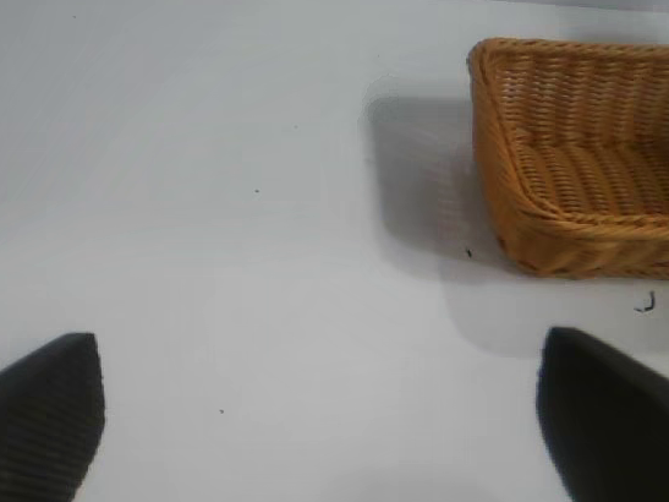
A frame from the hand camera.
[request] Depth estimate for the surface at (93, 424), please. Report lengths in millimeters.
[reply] ~119 mm
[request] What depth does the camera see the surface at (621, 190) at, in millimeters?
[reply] ~496 mm
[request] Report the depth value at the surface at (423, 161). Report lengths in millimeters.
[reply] ~524 mm
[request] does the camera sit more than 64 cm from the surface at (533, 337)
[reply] no
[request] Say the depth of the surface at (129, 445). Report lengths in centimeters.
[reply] ~35.9 cm
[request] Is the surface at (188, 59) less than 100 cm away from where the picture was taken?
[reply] yes
